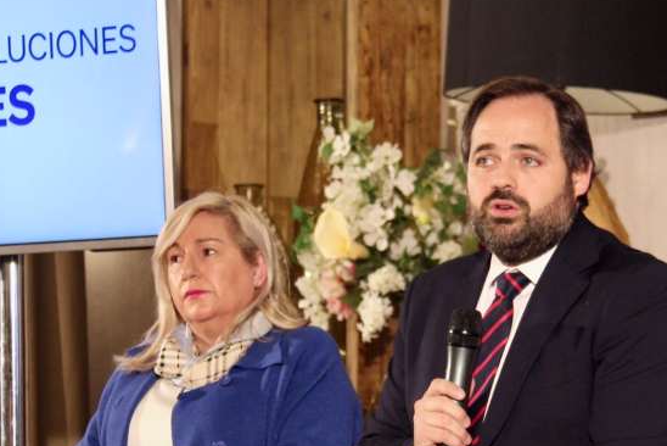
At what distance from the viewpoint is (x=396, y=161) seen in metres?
4.13

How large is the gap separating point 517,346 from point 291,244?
7.35ft

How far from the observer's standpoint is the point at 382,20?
454cm

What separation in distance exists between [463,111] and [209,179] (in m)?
0.95

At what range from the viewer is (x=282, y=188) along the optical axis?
5.30 metres

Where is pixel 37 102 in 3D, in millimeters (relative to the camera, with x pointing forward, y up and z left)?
(4023, 271, 672)

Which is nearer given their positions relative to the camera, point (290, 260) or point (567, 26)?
point (567, 26)

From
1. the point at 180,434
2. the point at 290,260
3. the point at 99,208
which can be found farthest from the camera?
the point at 290,260

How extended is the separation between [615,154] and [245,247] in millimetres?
1196

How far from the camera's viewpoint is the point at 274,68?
17.2 feet

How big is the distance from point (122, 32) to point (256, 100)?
1.25 metres

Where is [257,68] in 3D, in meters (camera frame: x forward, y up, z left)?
(5.21, 0.45, 0.22)

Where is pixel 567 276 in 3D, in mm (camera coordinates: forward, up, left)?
(2858, -87, -385)

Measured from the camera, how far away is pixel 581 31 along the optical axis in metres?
3.70

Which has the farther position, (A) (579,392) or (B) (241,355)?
(B) (241,355)

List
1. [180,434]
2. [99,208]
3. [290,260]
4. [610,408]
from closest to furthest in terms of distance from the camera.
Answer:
[610,408] → [180,434] → [99,208] → [290,260]

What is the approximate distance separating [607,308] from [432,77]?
1908 mm

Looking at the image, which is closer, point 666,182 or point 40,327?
point 666,182

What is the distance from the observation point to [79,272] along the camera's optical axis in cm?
518

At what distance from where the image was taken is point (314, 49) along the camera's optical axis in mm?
5358

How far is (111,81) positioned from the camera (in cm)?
398

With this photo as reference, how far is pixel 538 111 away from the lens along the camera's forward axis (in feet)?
9.63

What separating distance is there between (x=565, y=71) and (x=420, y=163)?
0.95 m
